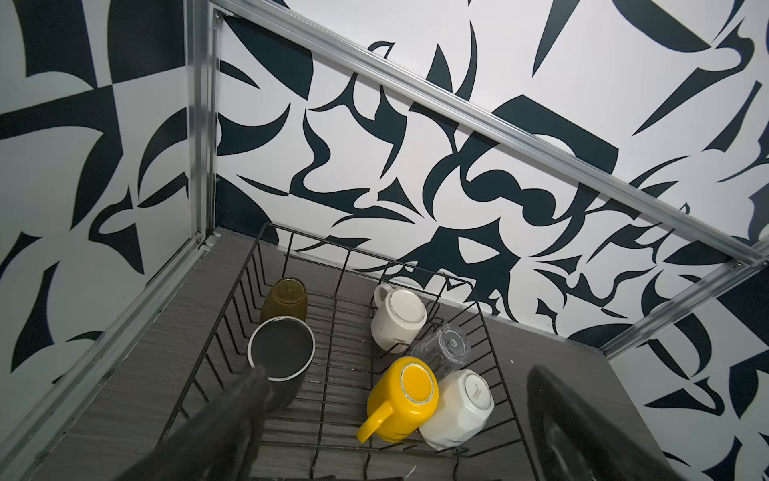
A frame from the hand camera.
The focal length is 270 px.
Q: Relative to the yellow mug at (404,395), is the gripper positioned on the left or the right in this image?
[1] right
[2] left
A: 2
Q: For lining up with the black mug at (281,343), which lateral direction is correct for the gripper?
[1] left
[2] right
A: 1
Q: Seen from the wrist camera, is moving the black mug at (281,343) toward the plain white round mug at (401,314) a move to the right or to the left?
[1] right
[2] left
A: 1
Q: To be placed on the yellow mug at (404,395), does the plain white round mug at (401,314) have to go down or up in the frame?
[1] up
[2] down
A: 2
